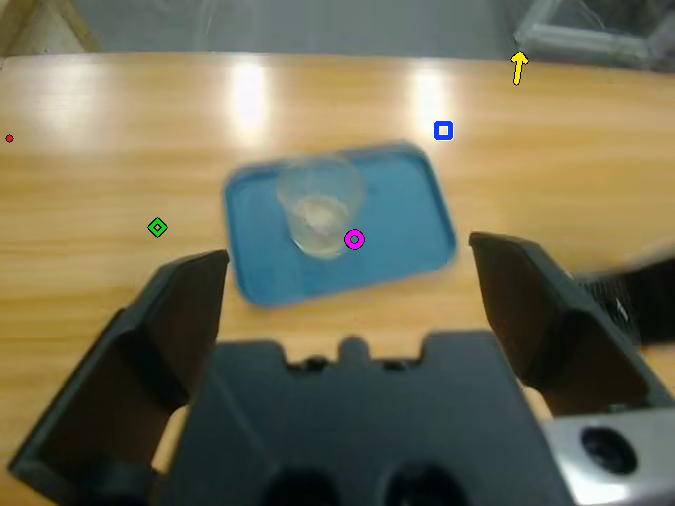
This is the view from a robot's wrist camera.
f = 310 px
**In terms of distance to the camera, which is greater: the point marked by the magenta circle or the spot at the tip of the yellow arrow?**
The spot at the tip of the yellow arrow.

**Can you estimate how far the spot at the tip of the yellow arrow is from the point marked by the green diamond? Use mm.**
1871 millimetres.

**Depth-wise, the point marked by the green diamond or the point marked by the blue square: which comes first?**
The point marked by the green diamond.

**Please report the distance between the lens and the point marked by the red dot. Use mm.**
350 millimetres.

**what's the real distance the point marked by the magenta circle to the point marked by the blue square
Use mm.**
188 millimetres.

